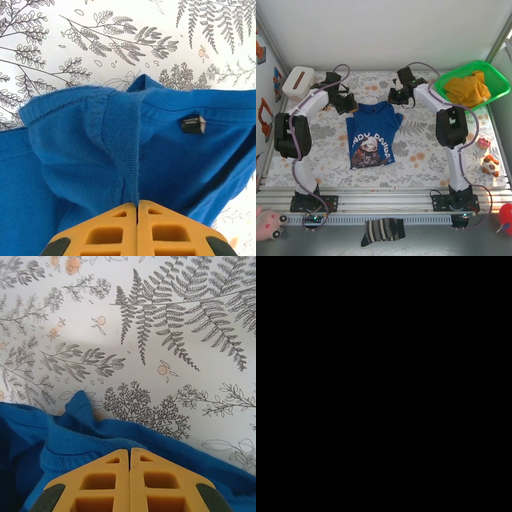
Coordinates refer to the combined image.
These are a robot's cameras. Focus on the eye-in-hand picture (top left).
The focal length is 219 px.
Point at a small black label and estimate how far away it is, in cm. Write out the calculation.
Pixel: (193, 124)
Edge pixels: (180, 124), (206, 124)
Span in pixels = 206 - 180 = 26 px
Actual span ~ 1.9 cm
Distance = focal length * actual span / span in pixels = 219 * 1.9 / 26 = 16.0 cm
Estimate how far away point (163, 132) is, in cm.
17.9
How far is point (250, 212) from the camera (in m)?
0.400
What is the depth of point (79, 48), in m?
0.160
